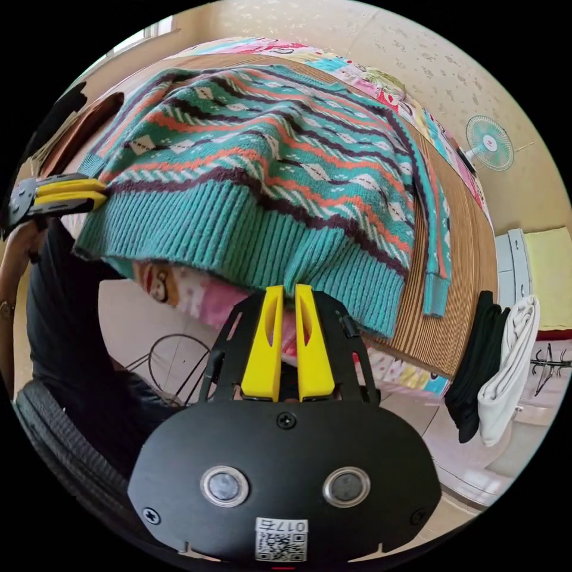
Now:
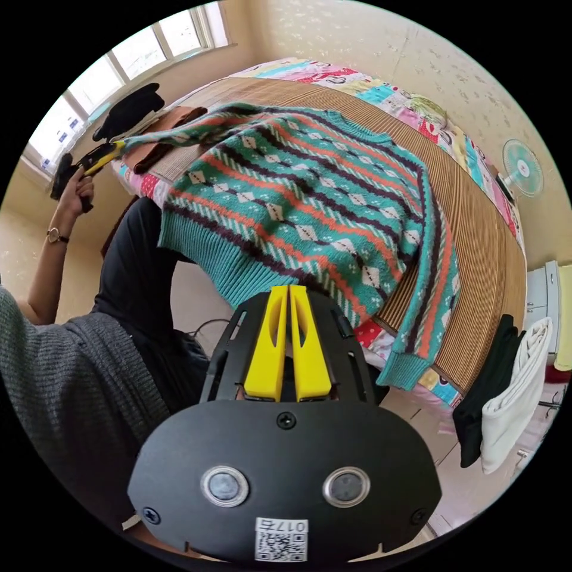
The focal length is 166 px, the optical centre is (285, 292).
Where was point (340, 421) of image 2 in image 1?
on the gripper
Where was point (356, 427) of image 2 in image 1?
on the gripper
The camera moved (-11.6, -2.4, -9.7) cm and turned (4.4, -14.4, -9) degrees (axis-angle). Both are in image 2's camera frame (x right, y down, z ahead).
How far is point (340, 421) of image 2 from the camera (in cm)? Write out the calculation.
Match in image 1: it moves with the camera, so can't triangulate
Depth by eye ≈ 4.3 cm
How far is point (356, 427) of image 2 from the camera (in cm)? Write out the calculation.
Match in image 1: it moves with the camera, so can't triangulate
Depth by eye ≈ 4.1 cm
